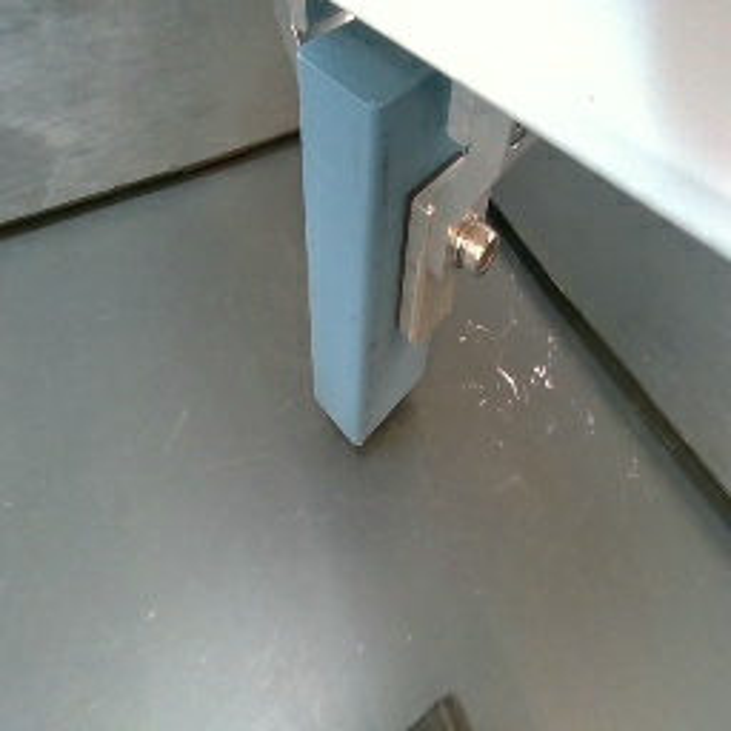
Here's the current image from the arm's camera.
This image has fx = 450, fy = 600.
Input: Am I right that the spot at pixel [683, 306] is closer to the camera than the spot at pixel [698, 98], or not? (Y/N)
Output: N
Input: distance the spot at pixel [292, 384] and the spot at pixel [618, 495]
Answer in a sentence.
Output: I'd say 0.134 m.
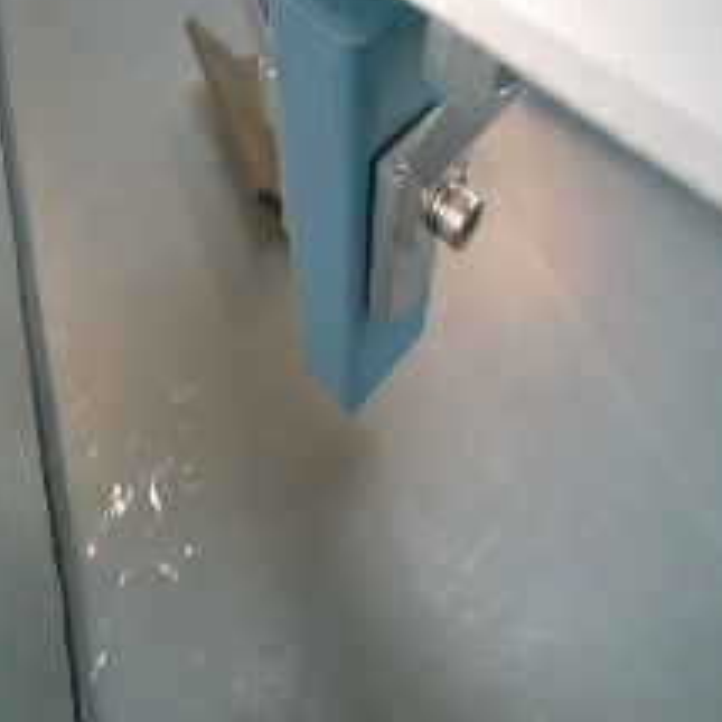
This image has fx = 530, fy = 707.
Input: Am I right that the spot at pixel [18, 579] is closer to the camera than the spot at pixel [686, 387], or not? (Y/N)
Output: Y
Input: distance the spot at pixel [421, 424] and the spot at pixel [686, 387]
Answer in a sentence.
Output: I'd say 0.125 m.
